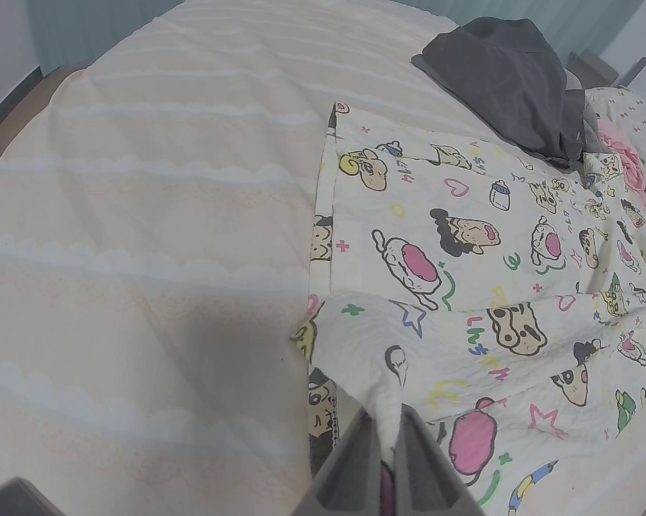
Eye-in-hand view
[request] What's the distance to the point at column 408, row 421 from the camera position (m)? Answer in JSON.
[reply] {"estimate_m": 0.071}
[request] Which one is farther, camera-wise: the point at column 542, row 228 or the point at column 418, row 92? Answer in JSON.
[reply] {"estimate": "point at column 418, row 92"}
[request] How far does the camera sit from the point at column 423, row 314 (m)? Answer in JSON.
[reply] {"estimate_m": 0.130}
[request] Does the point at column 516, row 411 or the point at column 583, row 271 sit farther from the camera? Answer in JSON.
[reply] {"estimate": "point at column 583, row 271"}
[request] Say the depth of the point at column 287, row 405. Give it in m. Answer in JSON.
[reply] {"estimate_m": 0.115}
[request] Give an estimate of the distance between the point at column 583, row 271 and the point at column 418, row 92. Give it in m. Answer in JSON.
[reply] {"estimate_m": 0.294}
